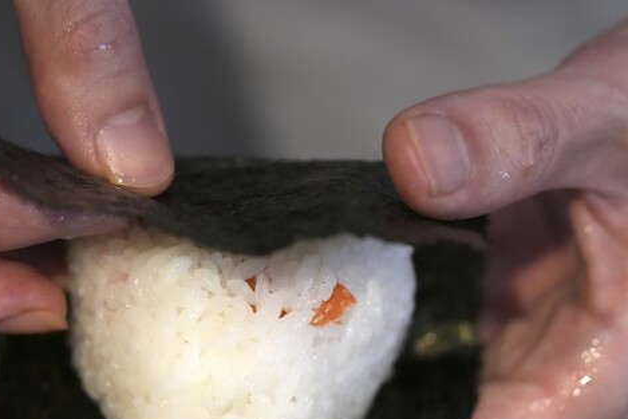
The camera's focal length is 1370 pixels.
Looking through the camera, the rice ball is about 0.279 meters away.
